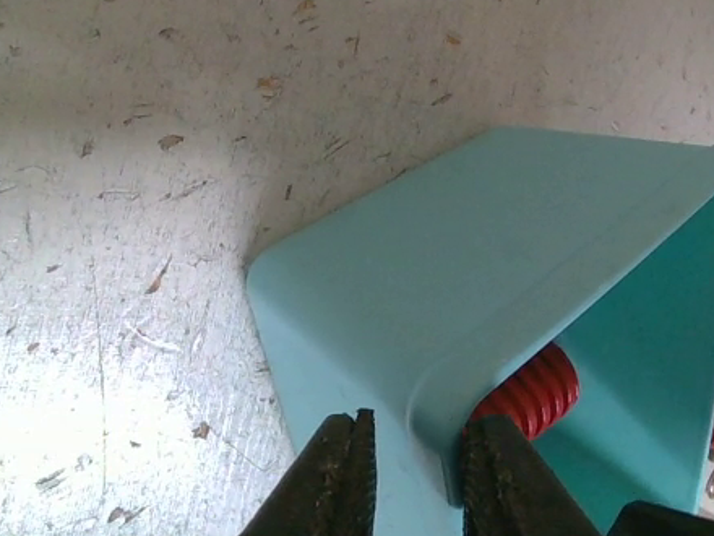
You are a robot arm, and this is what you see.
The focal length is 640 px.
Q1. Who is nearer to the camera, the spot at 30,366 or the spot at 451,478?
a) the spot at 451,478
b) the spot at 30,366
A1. a

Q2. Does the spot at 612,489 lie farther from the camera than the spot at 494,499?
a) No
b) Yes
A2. b

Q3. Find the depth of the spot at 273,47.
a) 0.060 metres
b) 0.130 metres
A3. b

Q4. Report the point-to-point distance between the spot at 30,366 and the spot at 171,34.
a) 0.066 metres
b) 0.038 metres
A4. a

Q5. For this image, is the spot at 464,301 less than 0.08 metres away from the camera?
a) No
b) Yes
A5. a

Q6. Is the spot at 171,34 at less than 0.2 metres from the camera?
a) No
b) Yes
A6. b

